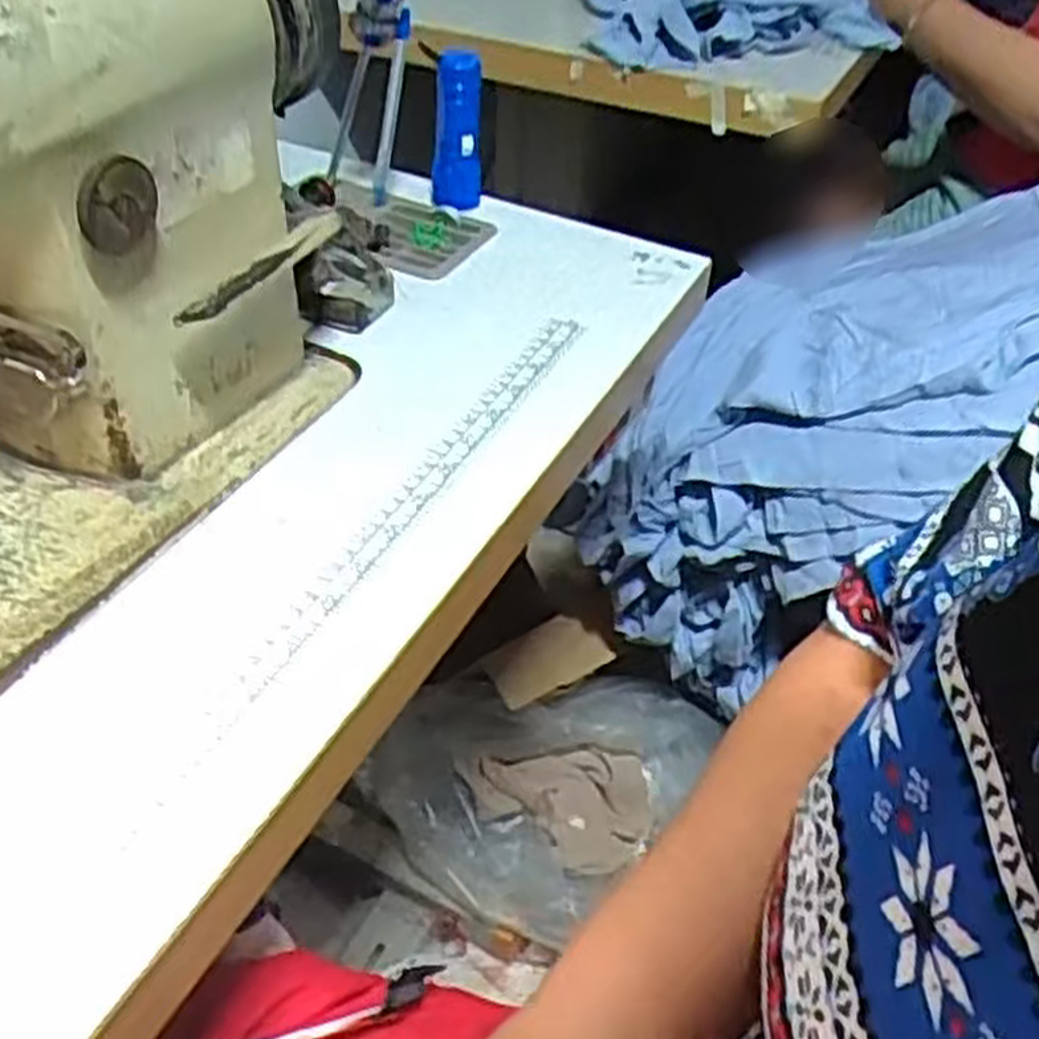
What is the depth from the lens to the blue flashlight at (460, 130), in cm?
67.9
